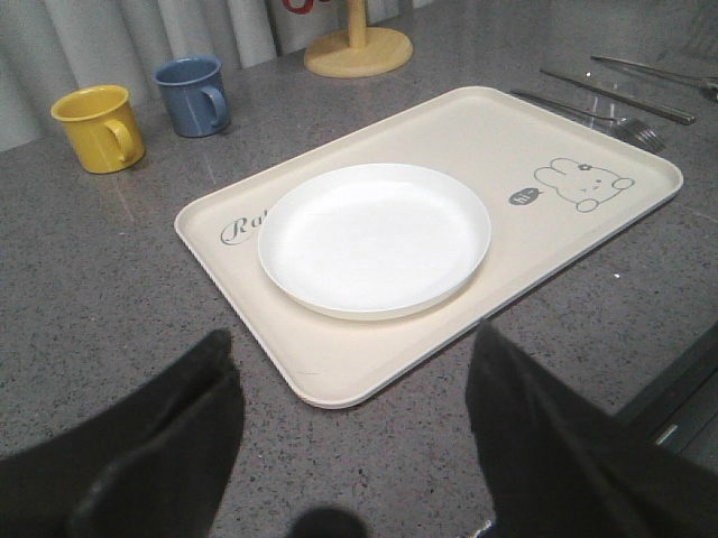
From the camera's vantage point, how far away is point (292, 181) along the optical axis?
1.758 feet

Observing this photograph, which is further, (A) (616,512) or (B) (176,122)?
(B) (176,122)

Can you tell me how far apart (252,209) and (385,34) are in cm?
42.0

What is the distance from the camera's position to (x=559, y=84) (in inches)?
25.00

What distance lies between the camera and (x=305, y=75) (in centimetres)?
73.8

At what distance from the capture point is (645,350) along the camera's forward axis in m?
0.35

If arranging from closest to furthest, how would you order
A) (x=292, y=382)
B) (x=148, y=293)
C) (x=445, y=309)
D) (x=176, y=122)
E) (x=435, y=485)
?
(x=435, y=485) < (x=292, y=382) < (x=445, y=309) < (x=148, y=293) < (x=176, y=122)

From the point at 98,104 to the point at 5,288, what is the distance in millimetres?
232

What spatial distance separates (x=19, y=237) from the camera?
0.52 meters

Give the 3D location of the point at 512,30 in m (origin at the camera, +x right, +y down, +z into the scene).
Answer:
(0.213, -0.299, 0.775)

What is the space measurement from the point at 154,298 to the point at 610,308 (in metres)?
0.34

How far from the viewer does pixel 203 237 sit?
0.48 metres

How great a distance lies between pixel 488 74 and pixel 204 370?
2.144ft

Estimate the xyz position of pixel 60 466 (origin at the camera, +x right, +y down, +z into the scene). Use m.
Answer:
(-0.036, 0.027, 0.066)

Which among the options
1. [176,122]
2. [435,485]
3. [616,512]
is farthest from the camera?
[176,122]

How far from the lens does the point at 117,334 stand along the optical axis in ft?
1.33

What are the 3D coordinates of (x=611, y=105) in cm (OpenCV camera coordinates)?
(26.5, -14.5, 58.3)

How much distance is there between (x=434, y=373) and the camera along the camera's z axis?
0.35 m

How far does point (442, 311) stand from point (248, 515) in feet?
0.59

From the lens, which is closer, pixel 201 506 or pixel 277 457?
pixel 201 506

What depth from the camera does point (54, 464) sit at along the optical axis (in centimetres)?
6.7
